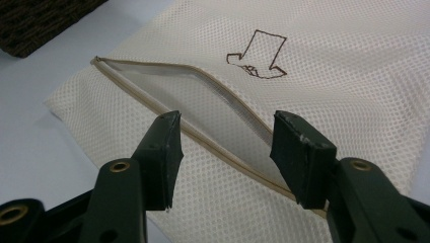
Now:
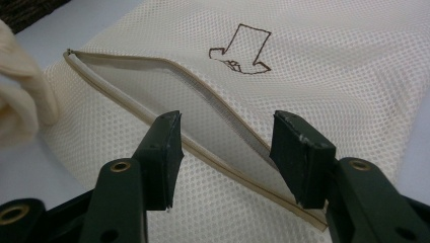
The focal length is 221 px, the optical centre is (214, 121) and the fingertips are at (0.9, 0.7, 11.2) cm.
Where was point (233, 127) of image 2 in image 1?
[254, 129]
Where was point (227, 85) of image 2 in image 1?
[247, 89]
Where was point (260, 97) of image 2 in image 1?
[278, 101]
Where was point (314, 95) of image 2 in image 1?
[330, 98]
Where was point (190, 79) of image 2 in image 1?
[213, 84]
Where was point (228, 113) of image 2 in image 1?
[250, 116]
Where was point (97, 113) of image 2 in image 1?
[126, 117]
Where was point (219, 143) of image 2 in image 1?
[238, 144]
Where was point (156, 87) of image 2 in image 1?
[182, 91]
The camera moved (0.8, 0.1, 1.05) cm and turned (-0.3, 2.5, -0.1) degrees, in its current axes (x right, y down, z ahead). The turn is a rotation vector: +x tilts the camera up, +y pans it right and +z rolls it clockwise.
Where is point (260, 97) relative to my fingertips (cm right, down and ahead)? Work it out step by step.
Match in image 1: (278, 101)
Lens distortion: small
Corrected for the turn = (278, 101) rotated by (0.3, -2.5, 0.1) degrees = (268, 100)
Parallax in x = 268 - 260 = 8 px, too small to triangulate
Depth ~ 16.6 cm
Right of the camera = (x - centre x) * depth / focal length = (260 - 214) * 16.6 / 221 = 3.5 cm
Down from the camera = (y - centre y) * depth / focal length = (97 - 121) * 16.6 / 221 = -1.8 cm
Offset = (right, down, depth) - fingertips = (3.5, -1.8, 16.6) - (0.9, 0.7, 11.2) = (2.6, -2.5, 5.4) cm
Between the fingers? no
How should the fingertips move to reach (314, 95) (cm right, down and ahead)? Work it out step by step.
Match in image 1: (330, 98)
Lens distortion: small
Corrected for the turn = (330, 98) rotated by (0.3, -2.5, 0.1) degrees = (318, 98)
Parallax in x = 318 - 314 = 4 px, too small to triangulate
Depth ~ 17.4 cm
Right of the camera = (x - centre x) * depth / focal length = (314 - 214) * 17.4 / 221 = 7.9 cm
Down from the camera = (y - centre y) * depth / focal length = (95 - 121) * 17.4 / 221 = -2.0 cm
Offset = (right, down, depth) - fingertips = (7.9, -2.0, 17.4) - (0.9, 0.7, 11.2) = (7.0, -2.7, 6.2) cm
Between the fingers? no
